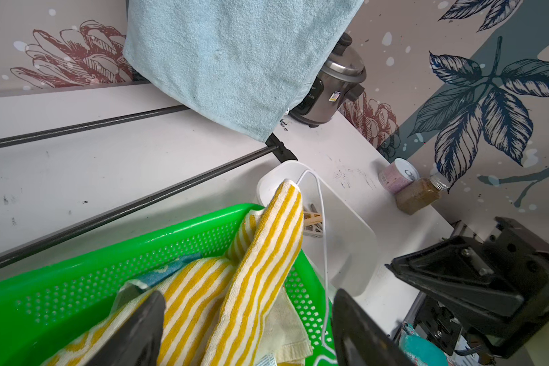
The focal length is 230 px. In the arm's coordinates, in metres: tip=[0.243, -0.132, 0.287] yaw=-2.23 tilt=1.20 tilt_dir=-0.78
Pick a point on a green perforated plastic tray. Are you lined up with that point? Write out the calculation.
Green perforated plastic tray: pixel (7, 328)
Going straight down, the gripper lands at: (187, 347)
Offset right in the picture ≈ -0.173 m
Offset up in the picture ≈ 0.010 m
Picture right, in the arm's axes = (cos(yaw), sin(yaw)) = (cos(-2.23), sin(-2.23)) = (-0.612, -0.790)
Picture up, in the arm's axes = (-sin(yaw), cos(yaw)) = (0.790, -0.612)
Move = offset right · picture right + offset up · picture up = -0.173 · (-0.612, -0.790) + 0.010 · (0.790, -0.612) = (0.114, 0.131) m
New position = tip + move = (0.243, -0.132) + (0.114, 0.131) = (0.357, -0.001) m
Distance to move = √(0.114² + 0.131²) = 0.174 m
Lined up (within 0.02 m)? 0.174 ≥ 0.02, so no
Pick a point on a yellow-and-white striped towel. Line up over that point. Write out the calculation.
Yellow-and-white striped towel: pixel (213, 288)
Going straight down, the gripper lands at: (187, 347)
Offset right in the picture ≈ 0.024 m
Offset up in the picture ≈ 0.056 m
Picture right, in the arm's axes = (cos(yaw), sin(yaw)) = (cos(-2.23), sin(-2.23)) = (-0.612, -0.790)
Picture up, in the arm's axes = (-sin(yaw), cos(yaw)) = (0.790, -0.612)
Move = offset right · picture right + offset up · picture up = 0.024 · (-0.612, -0.790) + 0.056 · (0.790, -0.612) = (0.030, -0.053) m
New position = tip + move = (0.243, -0.132) + (0.030, -0.053) = (0.273, -0.185) m
Distance to move = √(0.030² + (-0.053)²) = 0.061 m
Lined up before the move (within 0.02 m)? 0.061 ≥ 0.02, so no
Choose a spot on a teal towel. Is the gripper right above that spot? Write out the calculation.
Teal towel: pixel (231, 39)
Going straight down, the gripper lands at: (187, 347)
Offset right in the picture ≈ -0.010 m (as if seen from straight overhead; perspective puts the point's pixel right of the landing spot)
Offset up in the picture ≈ 0.364 m
Picture right, in the arm's axes = (cos(yaw), sin(yaw)) = (cos(-2.23), sin(-2.23)) = (-0.612, -0.790)
Picture up, in the arm's axes = (-sin(yaw), cos(yaw)) = (0.790, -0.612)
Move = offset right · picture right + offset up · picture up = -0.010 · (-0.612, -0.790) + 0.364 · (0.790, -0.612) = (0.294, -0.215) m
New position = tip + move = (0.243, -0.132) + (0.294, -0.215) = (0.537, -0.347) m
Distance to move = √(0.294² + (-0.215)²) = 0.364 m
Lined up (within 0.02 m)? 0.364 ≥ 0.02, so no
